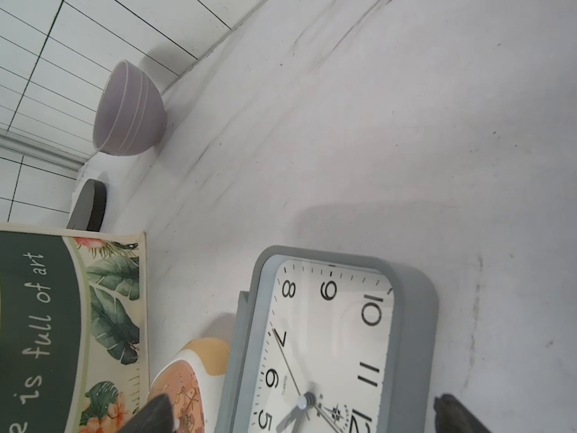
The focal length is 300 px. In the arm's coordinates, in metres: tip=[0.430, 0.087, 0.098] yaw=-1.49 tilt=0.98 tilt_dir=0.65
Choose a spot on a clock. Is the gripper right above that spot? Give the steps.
Clock: pixel (328, 379)
Where the gripper would land: (381, 391)
Offset right in the image ≈ -0.029 m
Offset up in the image ≈ 0.002 m
Image right, in the arm's axes = (cos(yaw), sin(yaw)) = (cos(-1.49), sin(-1.49)) = (0.081, -0.997)
Image up, in the arm's axes = (-sin(yaw), cos(yaw)) = (0.997, 0.081)
Move = offset right × image right + offset up × image up = -0.029 × (0.081, -0.997) + 0.002 × (0.997, 0.081) = (0.000, 0.029) m
Target = tip + move = (0.430, 0.087) + (0.000, 0.029) = (0.430, 0.116) m
Distance to move = √(0.000² + 0.029²) = 0.029 m
Lined up (within 0.02 m)? 0.029 ≥ 0.02, so no
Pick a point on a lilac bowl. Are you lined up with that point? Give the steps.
Lilac bowl: pixel (128, 108)
Where the gripper would land: (381, 391)
Offset right in the image ≈ -0.289 m
Offset up in the image ≈ 0.264 m
Image right, in the arm's axes = (cos(yaw), sin(yaw)) = (cos(-1.49), sin(-1.49)) = (0.081, -0.997)
Image up, in the arm's axes = (-sin(yaw), cos(yaw)) = (0.997, 0.081)
Move = offset right × image right + offset up × image up = -0.289 × (0.081, -0.997) + 0.264 × (0.997, 0.081) = (0.240, 0.310) m
Target = tip + move = (0.430, 0.087) + (0.240, 0.310) = (0.670, 0.397) m
Distance to move = √(0.240² + 0.310²) = 0.392 m
Lined up (within 0.02 m)? 0.392 ≥ 0.02, so no
